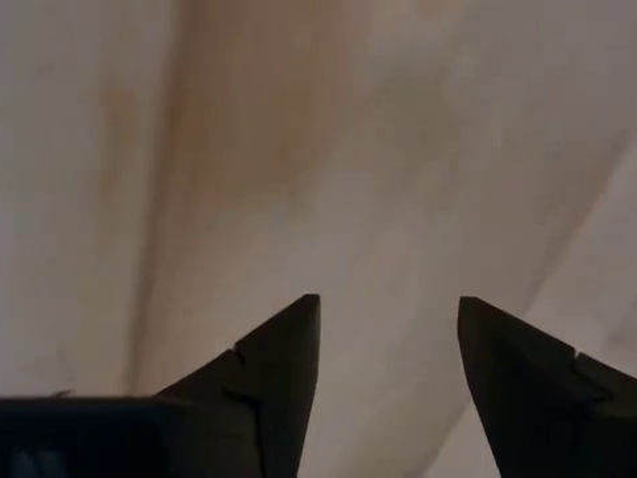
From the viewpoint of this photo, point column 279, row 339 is 0.079 metres away.
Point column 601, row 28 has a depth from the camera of 0.118 metres.
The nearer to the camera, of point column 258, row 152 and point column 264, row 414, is point column 264, row 414.
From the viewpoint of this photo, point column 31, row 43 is 0.105 metres away.
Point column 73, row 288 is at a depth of 0.137 metres.
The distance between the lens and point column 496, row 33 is 0.115 metres.
